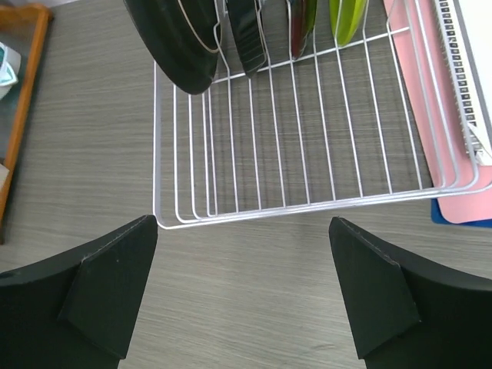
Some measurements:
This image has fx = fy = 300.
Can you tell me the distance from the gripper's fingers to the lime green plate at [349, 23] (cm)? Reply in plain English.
About 27.0cm.
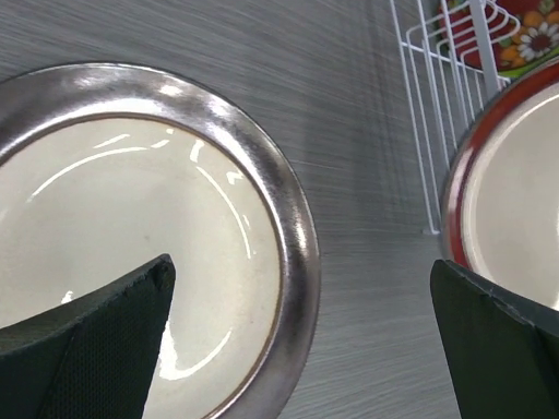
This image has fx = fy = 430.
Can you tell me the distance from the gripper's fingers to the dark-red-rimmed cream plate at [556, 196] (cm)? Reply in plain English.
About 18.6cm.
